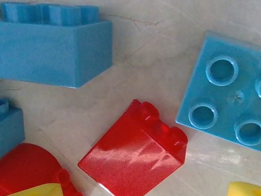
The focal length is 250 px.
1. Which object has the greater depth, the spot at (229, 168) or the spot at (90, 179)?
spot at (90, 179)
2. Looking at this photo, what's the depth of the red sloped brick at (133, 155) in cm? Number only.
10.3
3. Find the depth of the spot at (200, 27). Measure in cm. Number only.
9.3
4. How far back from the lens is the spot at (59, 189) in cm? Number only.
9.0
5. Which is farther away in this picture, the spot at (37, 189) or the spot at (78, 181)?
spot at (78, 181)
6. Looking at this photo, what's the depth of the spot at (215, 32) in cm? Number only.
9.1
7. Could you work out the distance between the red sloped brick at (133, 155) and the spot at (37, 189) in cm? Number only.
3.8
